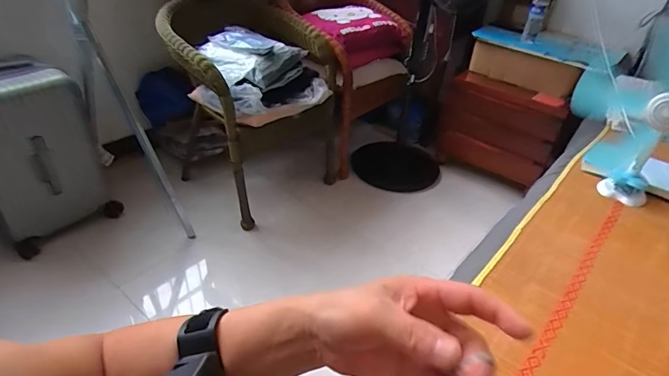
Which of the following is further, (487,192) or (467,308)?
(487,192)

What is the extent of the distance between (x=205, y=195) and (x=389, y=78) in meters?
0.947

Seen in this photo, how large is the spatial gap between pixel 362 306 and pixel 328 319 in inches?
1.17

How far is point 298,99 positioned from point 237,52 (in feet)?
0.823

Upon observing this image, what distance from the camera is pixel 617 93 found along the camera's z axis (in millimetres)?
1498

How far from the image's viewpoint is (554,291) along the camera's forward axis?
0.840 meters

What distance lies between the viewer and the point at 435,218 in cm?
174.6

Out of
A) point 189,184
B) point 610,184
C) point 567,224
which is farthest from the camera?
point 189,184

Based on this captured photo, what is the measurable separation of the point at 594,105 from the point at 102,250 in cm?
187.5

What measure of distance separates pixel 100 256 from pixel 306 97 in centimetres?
93.6

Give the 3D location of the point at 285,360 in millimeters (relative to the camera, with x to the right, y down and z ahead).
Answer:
(-37, 129, 318)

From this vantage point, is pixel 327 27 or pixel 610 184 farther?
pixel 327 27

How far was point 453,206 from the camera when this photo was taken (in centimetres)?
175.4

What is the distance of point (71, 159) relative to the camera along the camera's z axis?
1321 millimetres

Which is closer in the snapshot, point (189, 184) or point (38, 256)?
point (38, 256)

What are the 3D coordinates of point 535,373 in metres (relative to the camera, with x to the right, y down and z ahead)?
(0.322, 0.296, 0.677)

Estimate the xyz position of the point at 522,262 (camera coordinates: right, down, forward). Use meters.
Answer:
(0.398, 0.157, 0.896)

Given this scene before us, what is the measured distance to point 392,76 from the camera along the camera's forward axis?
184.0 centimetres

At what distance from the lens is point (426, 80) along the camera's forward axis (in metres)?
1.872

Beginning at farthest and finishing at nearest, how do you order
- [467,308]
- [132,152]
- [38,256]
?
1. [132,152]
2. [38,256]
3. [467,308]

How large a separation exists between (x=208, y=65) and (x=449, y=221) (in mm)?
1080

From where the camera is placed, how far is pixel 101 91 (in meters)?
1.378

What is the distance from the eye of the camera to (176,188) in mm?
1803
